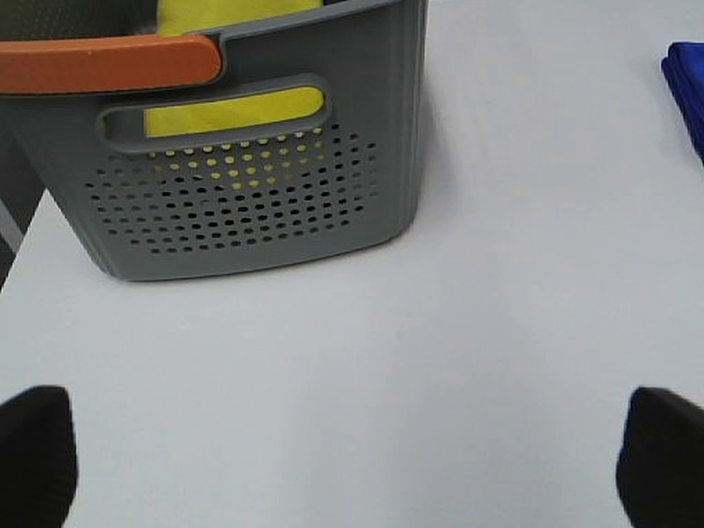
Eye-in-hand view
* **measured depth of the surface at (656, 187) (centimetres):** 46.4
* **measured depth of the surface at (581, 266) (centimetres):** 42.9
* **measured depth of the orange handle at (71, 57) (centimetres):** 30.8
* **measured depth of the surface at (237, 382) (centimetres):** 40.4
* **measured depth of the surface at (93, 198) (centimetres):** 38.5
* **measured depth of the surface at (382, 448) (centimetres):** 36.9
